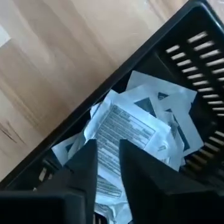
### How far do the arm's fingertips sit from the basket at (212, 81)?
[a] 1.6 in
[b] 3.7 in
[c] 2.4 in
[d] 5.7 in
[b]

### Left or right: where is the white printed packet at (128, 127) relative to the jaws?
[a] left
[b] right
[b]

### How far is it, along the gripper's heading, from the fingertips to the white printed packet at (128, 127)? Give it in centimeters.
3.0 cm

